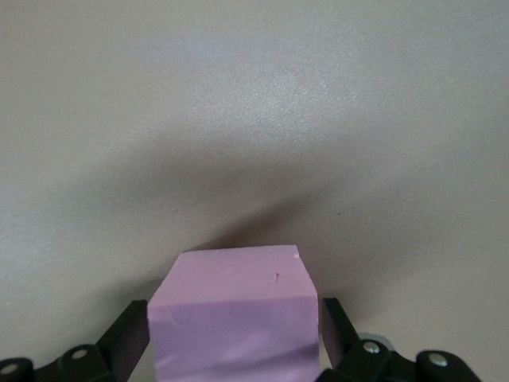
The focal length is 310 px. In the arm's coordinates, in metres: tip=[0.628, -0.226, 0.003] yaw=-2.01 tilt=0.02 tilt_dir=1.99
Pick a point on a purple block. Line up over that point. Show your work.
Purple block: pixel (234, 312)
Where the gripper would land: (236, 304)
Error right in the picture ≈ 0.003 m
Error up in the picture ≈ 0.020 m, after correcting for the viewing angle (in raw pixels, the point is below the landing spot)
Picture right, in the arm's axes = (cos(yaw), sin(yaw)) = (cos(-2.01), sin(-2.01)) = (-0.425, -0.905)
Picture up, in the arm's axes = (-sin(yaw), cos(yaw)) = (0.905, -0.425)
Move = error right × picture right + error up × picture up = 0.003 × (-0.425, -0.905) + 0.020 × (0.905, -0.425) = (0.017, -0.011) m
Target = tip + move = (0.628, -0.226) + (0.017, -0.011) = (0.645, -0.237) m
Distance to move = √(0.017² + (-0.011)²) = 0.02025 m
Lined up before the move (within 0.02 m)? 0.02025 ≥ 0.02, so no
